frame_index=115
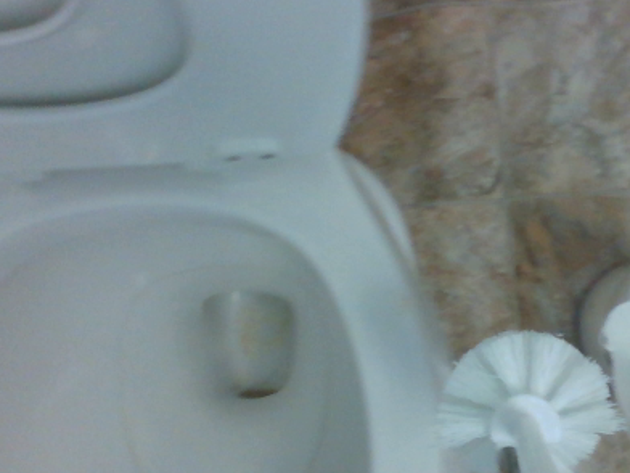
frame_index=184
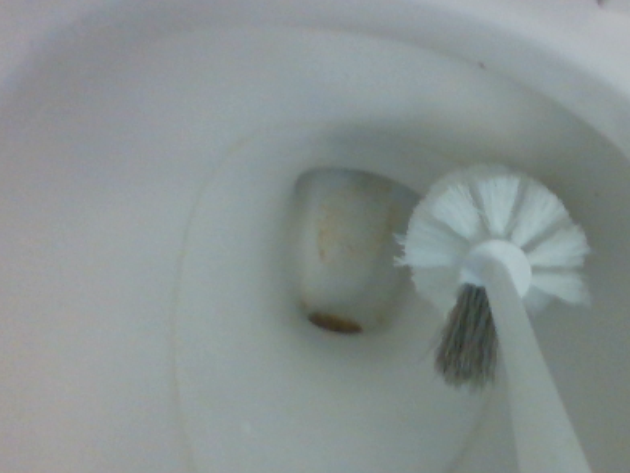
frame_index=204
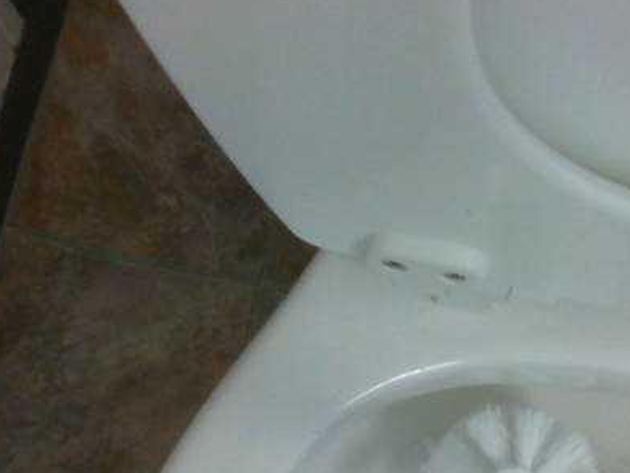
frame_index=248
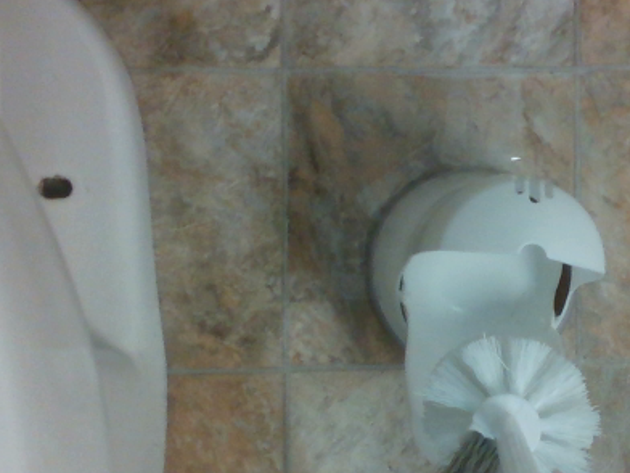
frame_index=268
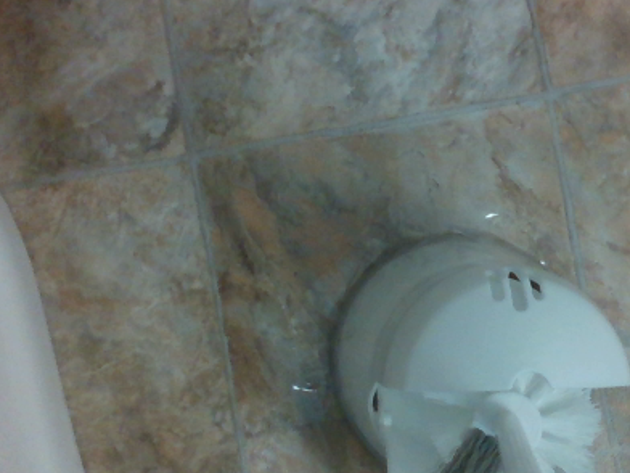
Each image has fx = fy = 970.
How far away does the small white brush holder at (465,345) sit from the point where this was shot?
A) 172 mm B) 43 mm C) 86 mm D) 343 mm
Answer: D
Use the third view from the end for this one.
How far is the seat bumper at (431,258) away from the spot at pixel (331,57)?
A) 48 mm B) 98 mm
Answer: B
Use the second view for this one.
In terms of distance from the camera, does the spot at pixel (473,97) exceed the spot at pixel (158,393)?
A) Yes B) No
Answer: B
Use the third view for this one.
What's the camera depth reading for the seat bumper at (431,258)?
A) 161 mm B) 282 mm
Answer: B
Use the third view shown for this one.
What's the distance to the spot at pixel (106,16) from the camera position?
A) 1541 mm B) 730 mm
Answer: B
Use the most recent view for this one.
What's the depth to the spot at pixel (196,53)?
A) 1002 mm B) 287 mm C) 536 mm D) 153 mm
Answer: C
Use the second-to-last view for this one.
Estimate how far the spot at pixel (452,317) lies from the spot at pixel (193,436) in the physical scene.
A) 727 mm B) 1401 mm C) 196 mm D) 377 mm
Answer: C
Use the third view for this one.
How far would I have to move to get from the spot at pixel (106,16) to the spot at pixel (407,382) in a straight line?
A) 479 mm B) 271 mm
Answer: A
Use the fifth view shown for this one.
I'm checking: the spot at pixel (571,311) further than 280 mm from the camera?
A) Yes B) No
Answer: A
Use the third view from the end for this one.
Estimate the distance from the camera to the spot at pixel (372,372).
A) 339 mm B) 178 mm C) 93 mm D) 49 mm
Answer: A
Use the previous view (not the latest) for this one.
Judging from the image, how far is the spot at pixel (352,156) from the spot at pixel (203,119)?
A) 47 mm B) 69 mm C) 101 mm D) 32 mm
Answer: C
